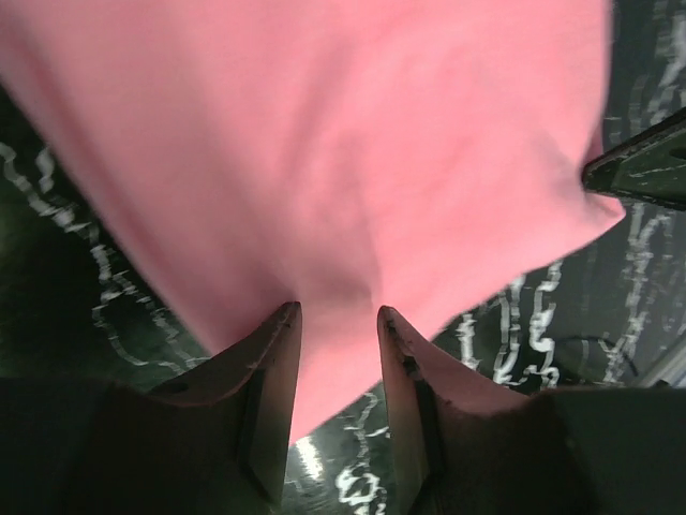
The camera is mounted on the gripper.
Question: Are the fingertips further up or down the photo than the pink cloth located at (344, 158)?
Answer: down

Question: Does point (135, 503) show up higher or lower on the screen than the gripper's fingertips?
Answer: lower

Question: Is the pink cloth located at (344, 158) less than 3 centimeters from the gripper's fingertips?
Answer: no

